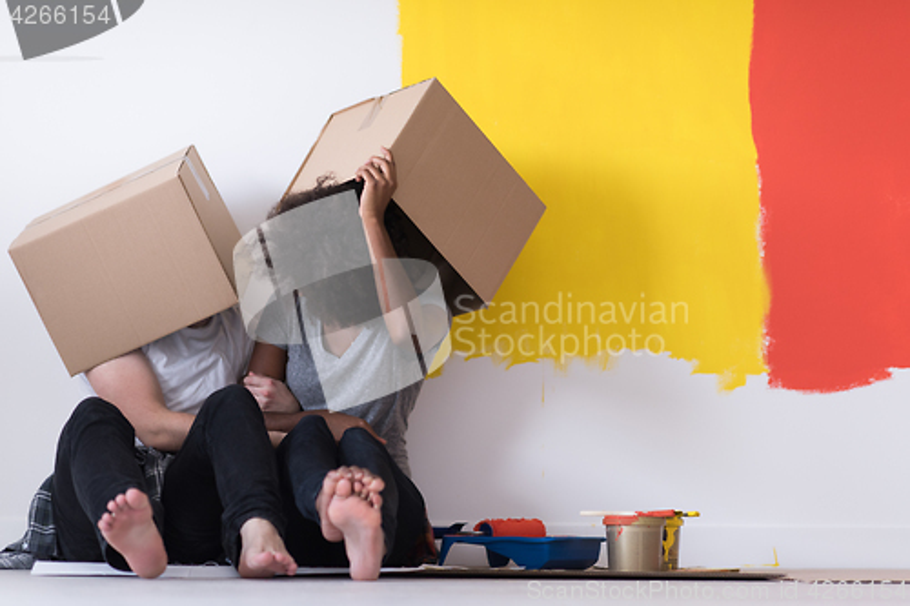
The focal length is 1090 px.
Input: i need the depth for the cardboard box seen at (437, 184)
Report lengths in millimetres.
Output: around 2345 millimetres
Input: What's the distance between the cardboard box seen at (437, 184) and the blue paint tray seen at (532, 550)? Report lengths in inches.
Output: around 33.2 inches
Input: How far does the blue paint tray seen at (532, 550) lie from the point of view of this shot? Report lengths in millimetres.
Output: around 2443 millimetres
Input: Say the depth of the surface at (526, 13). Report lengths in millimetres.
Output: around 2885 millimetres
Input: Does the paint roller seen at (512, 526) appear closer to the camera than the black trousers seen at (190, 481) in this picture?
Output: no
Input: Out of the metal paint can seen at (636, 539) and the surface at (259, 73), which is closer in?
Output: the metal paint can seen at (636, 539)
